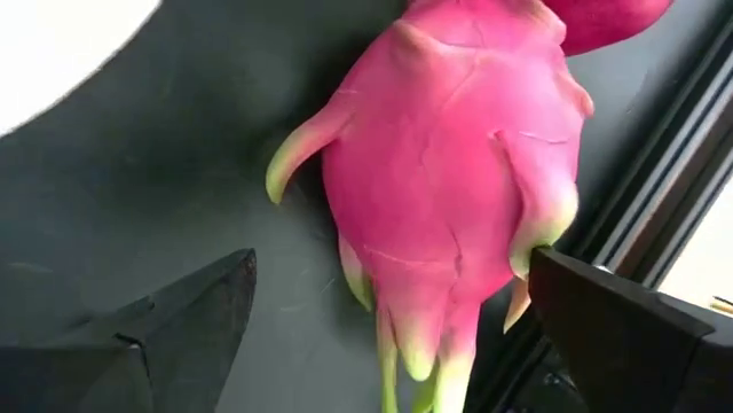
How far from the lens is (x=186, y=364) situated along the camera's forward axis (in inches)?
2.82

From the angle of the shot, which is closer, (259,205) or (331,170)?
(331,170)

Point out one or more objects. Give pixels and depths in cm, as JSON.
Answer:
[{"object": "dragonfruit", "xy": [451, 172], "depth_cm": 9.8}]

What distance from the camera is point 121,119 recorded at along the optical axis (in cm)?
13.2

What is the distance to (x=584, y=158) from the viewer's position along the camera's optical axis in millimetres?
218

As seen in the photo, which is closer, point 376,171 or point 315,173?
point 376,171

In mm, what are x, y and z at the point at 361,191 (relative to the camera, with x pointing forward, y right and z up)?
(109, -1, 4)

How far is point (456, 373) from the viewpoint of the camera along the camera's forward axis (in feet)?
0.38

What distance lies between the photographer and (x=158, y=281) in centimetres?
14.5

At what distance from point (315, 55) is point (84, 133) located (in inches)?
3.44

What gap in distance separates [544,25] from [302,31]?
86 millimetres

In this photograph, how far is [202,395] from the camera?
0.255 feet

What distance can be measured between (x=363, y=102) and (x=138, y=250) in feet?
0.34

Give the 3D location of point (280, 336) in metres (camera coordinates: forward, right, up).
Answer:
(0.162, -0.037, -0.057)

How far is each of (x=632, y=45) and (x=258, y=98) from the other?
211mm

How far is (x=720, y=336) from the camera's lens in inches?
2.31

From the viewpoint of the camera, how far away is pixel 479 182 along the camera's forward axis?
9.8cm

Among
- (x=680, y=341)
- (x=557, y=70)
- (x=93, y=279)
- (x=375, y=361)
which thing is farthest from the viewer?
(x=375, y=361)
